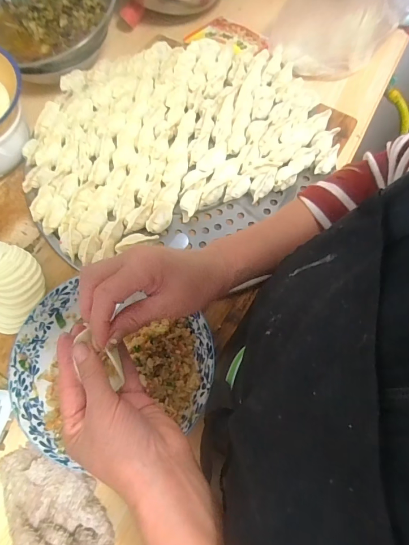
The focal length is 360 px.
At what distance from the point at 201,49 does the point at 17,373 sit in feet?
1.752

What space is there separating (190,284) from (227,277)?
0.110ft

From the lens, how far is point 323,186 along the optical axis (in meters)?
0.341

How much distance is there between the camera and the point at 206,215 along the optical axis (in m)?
0.468

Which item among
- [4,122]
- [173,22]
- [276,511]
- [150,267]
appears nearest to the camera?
[276,511]

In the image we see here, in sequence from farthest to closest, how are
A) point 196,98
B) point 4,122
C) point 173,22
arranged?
point 173,22
point 196,98
point 4,122

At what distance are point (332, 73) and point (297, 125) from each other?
0.614 ft

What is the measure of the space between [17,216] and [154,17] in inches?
17.93

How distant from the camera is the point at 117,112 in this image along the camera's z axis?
1.688ft

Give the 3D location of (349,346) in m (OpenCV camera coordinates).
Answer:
(0.068, 0.035, 0.170)

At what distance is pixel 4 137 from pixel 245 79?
0.350 m

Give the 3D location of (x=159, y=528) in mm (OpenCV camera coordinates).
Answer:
(-27, 154, 205)

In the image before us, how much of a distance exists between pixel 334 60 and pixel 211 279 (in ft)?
1.595

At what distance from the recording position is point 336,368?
17.2 cm

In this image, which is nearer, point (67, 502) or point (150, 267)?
point (150, 267)

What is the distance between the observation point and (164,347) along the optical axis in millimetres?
365

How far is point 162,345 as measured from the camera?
1.194 ft

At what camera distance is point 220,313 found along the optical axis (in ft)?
1.359

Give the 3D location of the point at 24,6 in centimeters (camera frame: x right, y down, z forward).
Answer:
(-29.7, -43.6, 59.0)

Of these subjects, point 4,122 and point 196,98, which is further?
point 196,98

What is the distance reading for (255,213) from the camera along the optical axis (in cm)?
47.6

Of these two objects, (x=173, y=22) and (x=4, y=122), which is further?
(x=173, y=22)

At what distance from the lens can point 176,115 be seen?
51.6 centimetres
